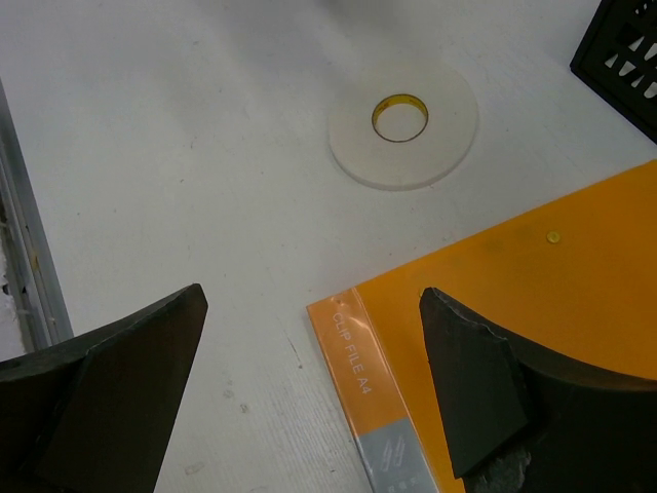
Between the roll and the clip file, which is further from where the shot was taken? The roll.
will need to grip the roll, how wide is it 11.3 cm.
Tell me the distance between the roll located at (446, 128) and the clip file located at (554, 298). 13.9 cm.
